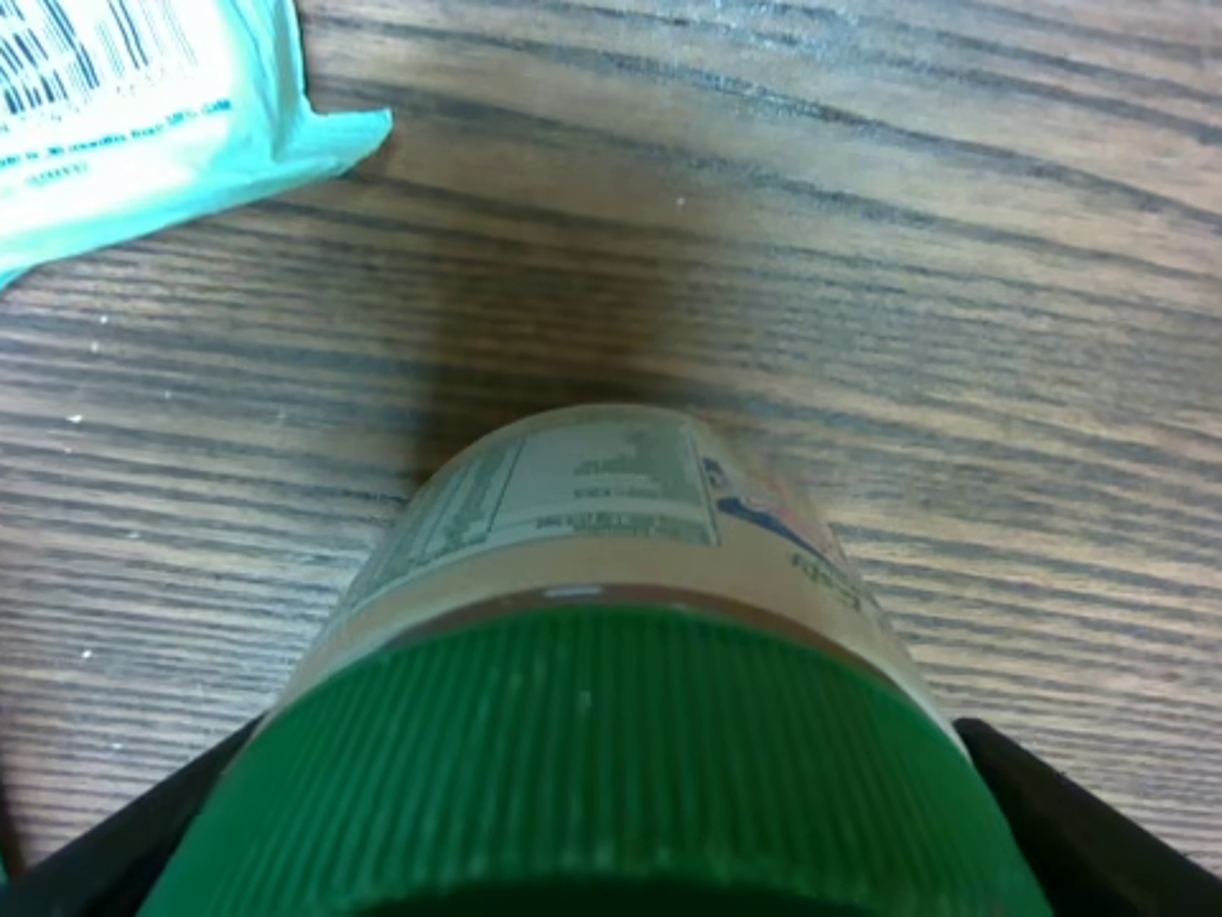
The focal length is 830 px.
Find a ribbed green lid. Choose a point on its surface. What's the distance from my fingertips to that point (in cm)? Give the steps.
Where the fingertips would meet: at (645, 758), depth ≈ 9.5 cm
Ribbed green lid: at (571, 760), depth ≈ 5.4 cm
Forward = object depth − fingertip depth = 5.4 − 9.5 = -4.1 cm
Right of the fingertips ≈ -0.5 cm
Down from the fingertips ≈ -1.5 cm
Distance = √(forward² + right² + down²) = √((-4.1)² + (-0.5)² + (-1.5)²) = 4.4 cm
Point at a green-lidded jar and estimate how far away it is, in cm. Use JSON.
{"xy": [607, 724], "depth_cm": 5.6}
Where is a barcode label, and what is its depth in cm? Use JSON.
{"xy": [29, 54], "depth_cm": 8.1}
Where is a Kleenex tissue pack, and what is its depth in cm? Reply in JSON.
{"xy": [62, 123], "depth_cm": 8.3}
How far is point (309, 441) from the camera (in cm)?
11.6
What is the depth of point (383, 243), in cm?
10.8
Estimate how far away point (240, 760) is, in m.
0.066
